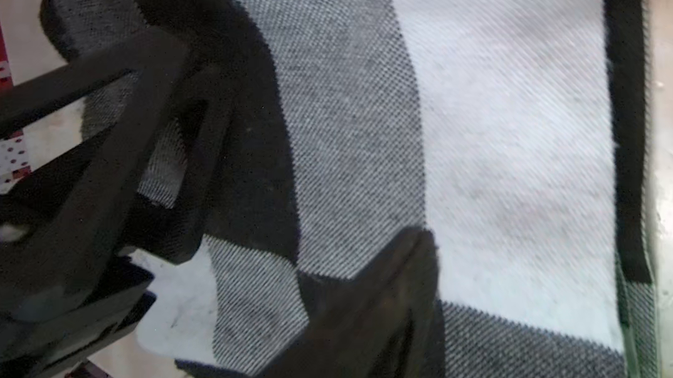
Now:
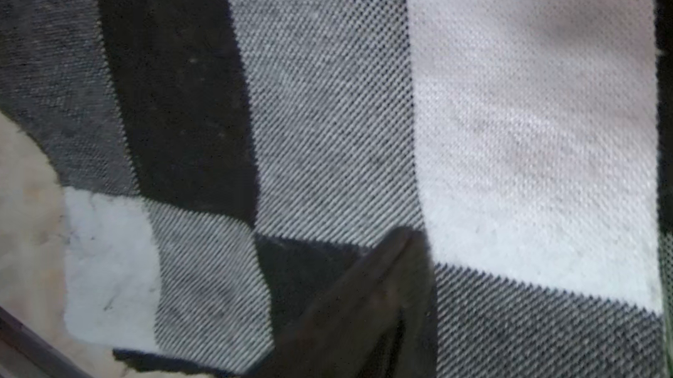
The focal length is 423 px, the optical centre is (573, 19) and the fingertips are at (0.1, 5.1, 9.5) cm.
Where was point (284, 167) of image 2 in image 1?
[320, 217]
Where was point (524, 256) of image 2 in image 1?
[512, 301]
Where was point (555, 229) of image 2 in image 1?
[535, 281]
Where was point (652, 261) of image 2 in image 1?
[612, 311]
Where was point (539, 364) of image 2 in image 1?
out of view
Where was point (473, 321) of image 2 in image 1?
[473, 351]
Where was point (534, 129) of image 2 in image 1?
[519, 198]
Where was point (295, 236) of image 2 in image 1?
[330, 274]
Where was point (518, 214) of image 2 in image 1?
[506, 267]
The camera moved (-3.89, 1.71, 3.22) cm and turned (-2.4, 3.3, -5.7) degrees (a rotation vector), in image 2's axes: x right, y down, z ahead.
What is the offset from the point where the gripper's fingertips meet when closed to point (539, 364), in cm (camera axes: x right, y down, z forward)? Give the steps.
Same point in image 1: out of view, so can't triangulate
Depth ≈ 14.2 cm
Right of the camera ≈ -1.1 cm
Down from the camera ≈ 10.8 cm
From the fingertips = (right, down, depth) - fingertips = (-1.1, 10.8, 14.2) - (0.1, 5.1, 9.5) = (-1.2, 5.7, 4.7) cm
Between the fingers? no
